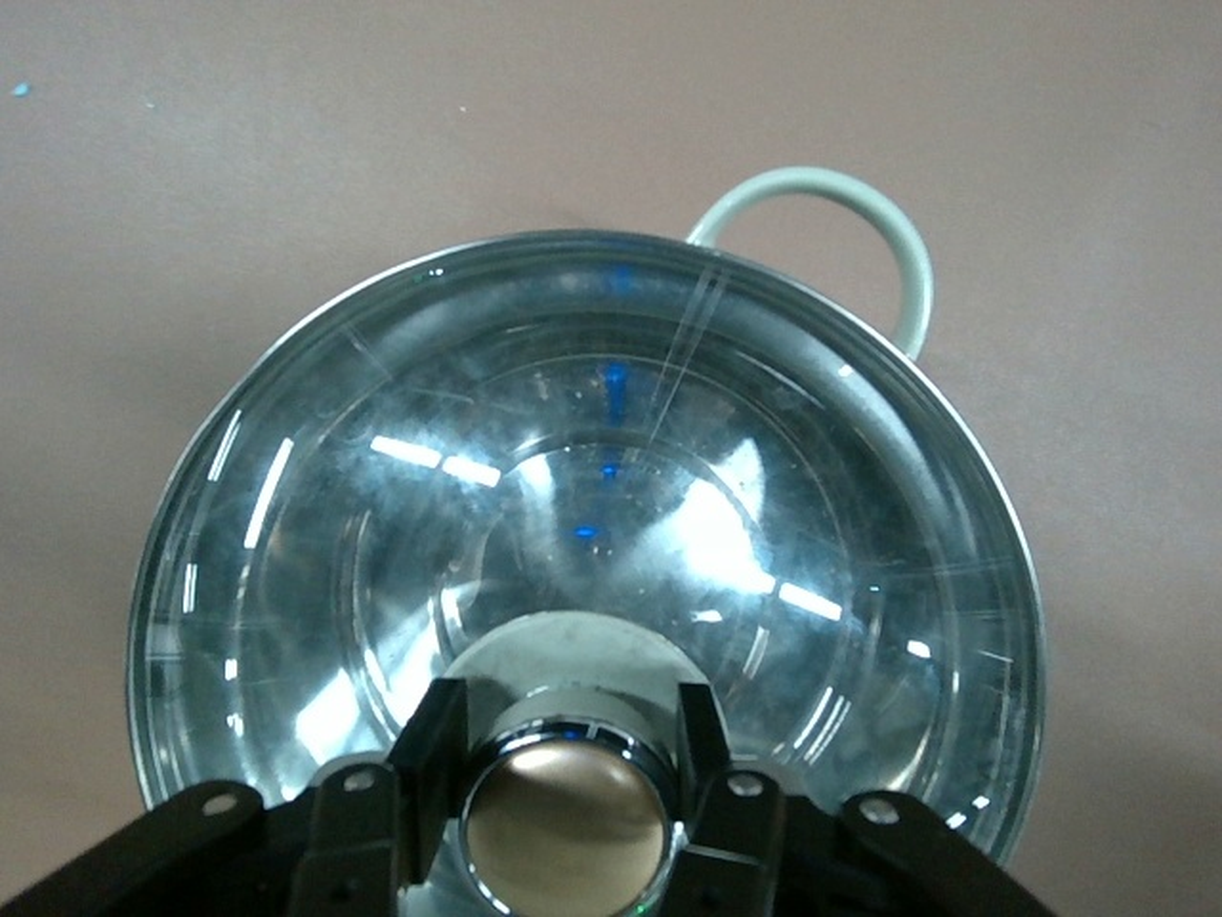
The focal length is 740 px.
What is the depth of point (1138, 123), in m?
0.311
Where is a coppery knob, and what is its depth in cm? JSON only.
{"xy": [566, 826], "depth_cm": 14.4}
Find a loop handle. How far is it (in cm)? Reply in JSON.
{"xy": [833, 184], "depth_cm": 31.5}
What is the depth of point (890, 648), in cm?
23.7
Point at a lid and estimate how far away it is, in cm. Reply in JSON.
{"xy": [573, 478], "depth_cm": 28.0}
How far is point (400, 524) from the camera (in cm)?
25.3
